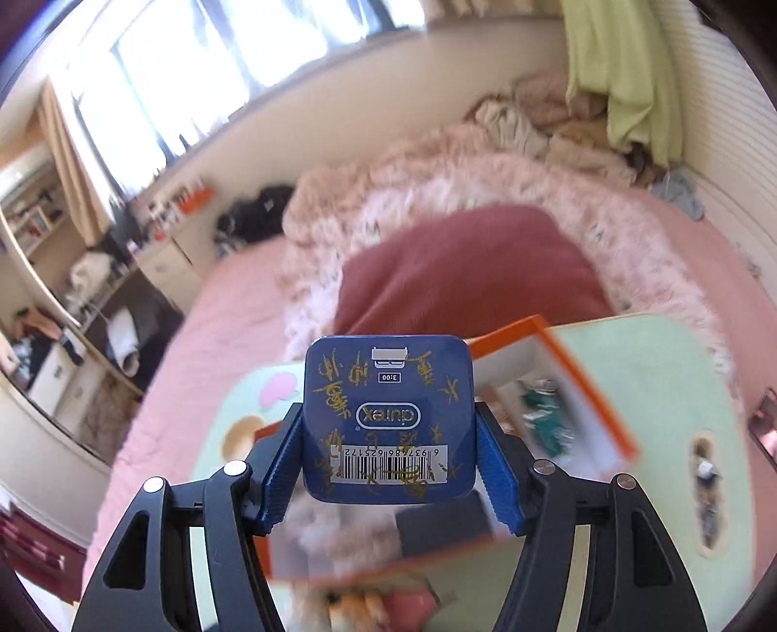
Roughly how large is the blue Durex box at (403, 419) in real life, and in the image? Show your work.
True size ~ 6.0 cm
Edges: (304, 419), (474, 419)
Size in pixels = 474 - 304 = 170 px
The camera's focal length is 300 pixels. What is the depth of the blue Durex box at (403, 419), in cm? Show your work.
Depth = focal length * true size / size in pixels = 300 * 6.0 / 170 = 10.6 cm
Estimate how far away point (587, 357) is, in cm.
22.3
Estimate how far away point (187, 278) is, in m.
1.17
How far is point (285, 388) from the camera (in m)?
0.34
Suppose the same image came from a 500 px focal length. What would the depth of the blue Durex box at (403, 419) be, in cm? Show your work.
Depth = focal length * true size / size in pixels = 500 * 6.0 / 170 = 17.6 cm
